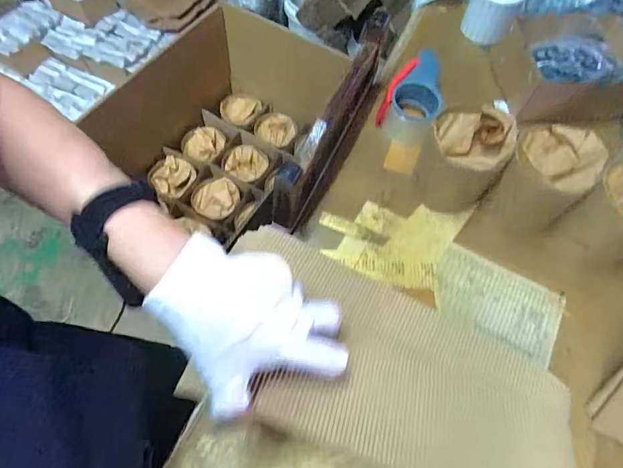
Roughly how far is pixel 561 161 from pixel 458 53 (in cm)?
42.7

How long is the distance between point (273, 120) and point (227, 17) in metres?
0.247

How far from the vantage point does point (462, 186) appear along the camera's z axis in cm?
54.4

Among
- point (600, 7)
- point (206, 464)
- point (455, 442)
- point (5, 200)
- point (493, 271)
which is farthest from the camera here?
point (5, 200)

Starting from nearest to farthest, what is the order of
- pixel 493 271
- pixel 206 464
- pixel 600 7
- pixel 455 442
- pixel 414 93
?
1. pixel 455 442
2. pixel 206 464
3. pixel 493 271
4. pixel 414 93
5. pixel 600 7

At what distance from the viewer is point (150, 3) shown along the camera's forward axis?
155.4 cm

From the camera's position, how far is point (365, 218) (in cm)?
57.8

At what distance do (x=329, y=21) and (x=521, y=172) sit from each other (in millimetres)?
1078

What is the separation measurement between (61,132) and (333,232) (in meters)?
0.350

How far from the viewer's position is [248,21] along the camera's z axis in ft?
2.826

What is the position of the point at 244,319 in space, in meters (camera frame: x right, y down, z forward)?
(-0.050, 0.065, 0.299)

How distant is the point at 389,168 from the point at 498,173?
0.161m

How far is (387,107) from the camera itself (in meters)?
0.621

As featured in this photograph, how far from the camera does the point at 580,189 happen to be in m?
0.497

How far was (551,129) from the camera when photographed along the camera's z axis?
20.08 inches

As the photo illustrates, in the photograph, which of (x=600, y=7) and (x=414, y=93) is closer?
(x=414, y=93)

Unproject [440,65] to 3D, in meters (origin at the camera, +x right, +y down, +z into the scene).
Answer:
(0.271, -0.352, 0.831)

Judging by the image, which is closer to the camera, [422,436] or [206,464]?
[422,436]

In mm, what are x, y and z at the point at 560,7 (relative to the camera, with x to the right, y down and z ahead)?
(464, -423, 738)

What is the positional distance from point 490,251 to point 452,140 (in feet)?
0.565

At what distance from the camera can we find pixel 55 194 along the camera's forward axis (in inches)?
11.64

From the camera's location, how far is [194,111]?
1107 millimetres

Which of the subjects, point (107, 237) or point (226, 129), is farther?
point (226, 129)
